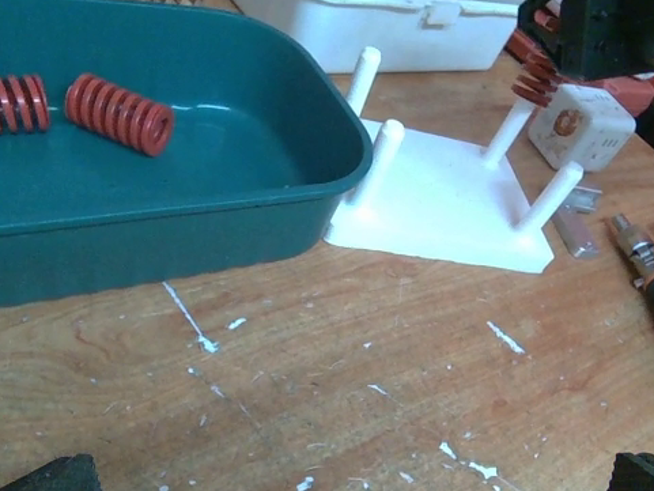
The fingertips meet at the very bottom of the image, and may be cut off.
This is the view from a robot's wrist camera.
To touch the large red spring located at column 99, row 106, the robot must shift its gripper 0.141 m to the left, 0.039 m up and 0.233 m forward.
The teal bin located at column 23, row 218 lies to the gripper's left.
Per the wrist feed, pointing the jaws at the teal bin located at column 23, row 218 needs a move up.
